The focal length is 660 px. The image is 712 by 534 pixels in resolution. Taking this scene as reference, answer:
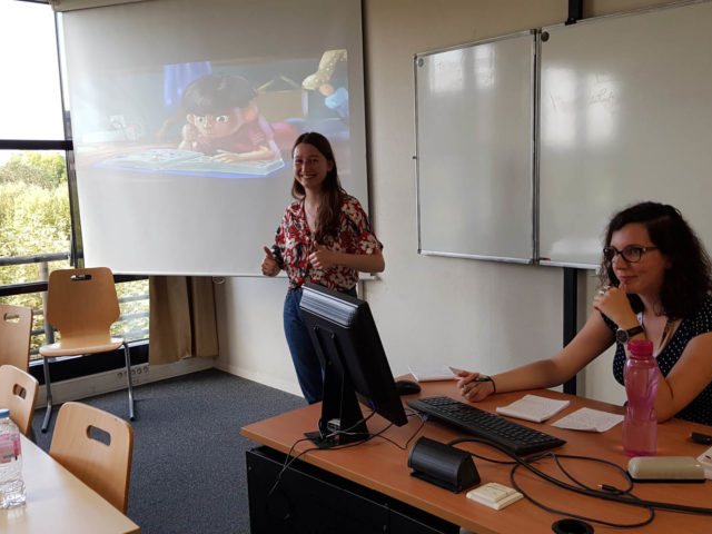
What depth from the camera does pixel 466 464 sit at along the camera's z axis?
1380mm

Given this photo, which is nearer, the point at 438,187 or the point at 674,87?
the point at 674,87

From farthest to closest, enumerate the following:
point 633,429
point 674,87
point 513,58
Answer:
1. point 513,58
2. point 674,87
3. point 633,429

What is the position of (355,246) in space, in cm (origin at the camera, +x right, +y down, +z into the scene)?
(0, -9, 296)

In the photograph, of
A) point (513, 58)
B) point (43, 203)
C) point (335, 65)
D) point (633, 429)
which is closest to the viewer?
point (633, 429)

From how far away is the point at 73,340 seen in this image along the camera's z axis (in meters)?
4.17

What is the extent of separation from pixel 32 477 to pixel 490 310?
7.28ft

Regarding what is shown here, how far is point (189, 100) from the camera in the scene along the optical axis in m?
4.25

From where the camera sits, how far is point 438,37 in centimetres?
329

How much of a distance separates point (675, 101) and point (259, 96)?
2444mm

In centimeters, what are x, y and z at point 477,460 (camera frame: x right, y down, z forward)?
(28, 45, 151)

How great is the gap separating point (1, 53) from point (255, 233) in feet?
6.54

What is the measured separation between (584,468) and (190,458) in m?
2.59

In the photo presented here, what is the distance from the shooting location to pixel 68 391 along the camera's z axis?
4555 millimetres

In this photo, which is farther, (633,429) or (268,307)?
(268,307)

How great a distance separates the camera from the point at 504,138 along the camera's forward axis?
3.02 metres

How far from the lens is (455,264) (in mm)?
3394

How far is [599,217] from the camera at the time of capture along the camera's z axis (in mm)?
2711

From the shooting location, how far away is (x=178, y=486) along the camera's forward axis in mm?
3231

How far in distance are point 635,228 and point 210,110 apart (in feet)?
10.0

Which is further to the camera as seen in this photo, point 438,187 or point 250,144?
point 250,144

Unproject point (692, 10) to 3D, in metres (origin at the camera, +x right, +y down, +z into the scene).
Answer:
(1.23, -0.94, 2.35)

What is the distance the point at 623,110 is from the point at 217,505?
8.06 ft
